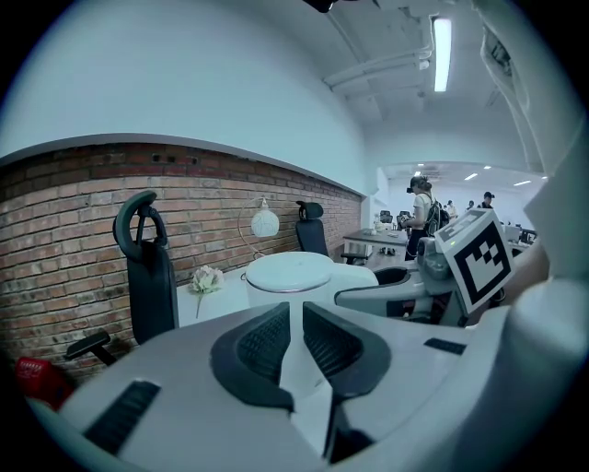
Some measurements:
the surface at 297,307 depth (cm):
14.3
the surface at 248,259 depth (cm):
86.6
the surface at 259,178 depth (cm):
87.9
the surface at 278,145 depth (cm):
80.2
